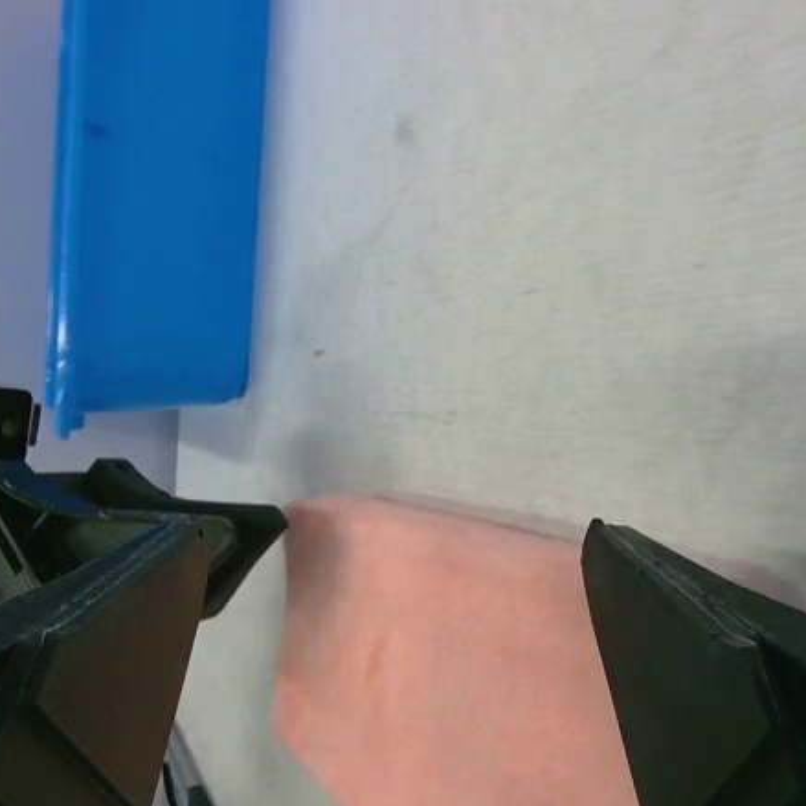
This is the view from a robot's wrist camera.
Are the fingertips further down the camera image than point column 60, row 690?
No.
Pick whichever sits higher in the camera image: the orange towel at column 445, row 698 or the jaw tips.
The jaw tips.
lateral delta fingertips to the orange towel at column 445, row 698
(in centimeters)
2.0 centimeters to the right.
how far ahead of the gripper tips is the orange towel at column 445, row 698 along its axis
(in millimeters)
6 millimeters.
